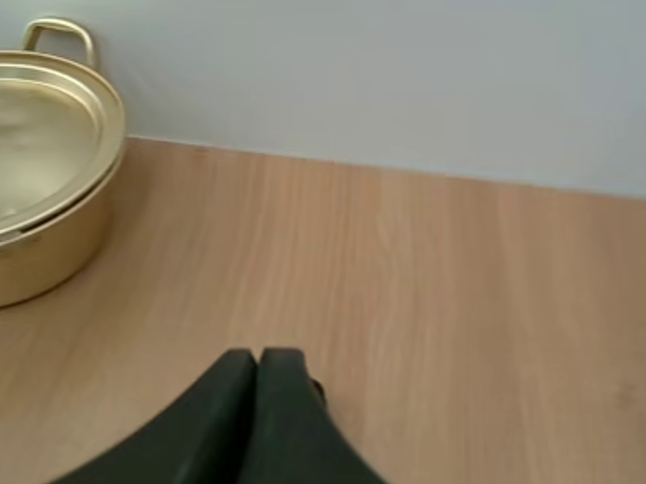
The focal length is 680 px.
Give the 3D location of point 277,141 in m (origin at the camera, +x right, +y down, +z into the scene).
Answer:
(-0.032, -0.072, 0.482)

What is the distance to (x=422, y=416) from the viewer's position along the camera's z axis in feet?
1.161

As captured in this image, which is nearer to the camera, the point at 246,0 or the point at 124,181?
the point at 246,0

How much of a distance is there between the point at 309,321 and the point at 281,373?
0.927 ft

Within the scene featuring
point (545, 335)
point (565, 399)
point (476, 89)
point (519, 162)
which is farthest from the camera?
point (519, 162)

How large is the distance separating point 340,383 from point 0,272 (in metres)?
0.184

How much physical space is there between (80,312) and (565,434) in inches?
10.58

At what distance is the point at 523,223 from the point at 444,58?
0.411ft

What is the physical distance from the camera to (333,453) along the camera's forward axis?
0.269ft

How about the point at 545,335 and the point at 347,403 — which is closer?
the point at 347,403

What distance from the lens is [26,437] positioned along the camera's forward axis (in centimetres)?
33.2

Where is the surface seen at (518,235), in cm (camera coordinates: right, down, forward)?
(13.0, -0.4, 44.8)

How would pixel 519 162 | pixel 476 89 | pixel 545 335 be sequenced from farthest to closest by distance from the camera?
pixel 519 162
pixel 476 89
pixel 545 335

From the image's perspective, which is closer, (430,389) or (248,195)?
(430,389)

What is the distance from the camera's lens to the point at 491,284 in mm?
417

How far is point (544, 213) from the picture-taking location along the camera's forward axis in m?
0.466

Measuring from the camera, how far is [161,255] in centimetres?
41.7

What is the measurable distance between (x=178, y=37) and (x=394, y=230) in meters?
0.187

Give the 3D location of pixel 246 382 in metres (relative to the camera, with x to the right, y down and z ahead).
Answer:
(-0.012, 0.021, 0.104)

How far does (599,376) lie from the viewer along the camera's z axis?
1.236 feet

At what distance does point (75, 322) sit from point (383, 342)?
0.171m

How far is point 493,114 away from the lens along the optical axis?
17.47 inches

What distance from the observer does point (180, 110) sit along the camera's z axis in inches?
18.57
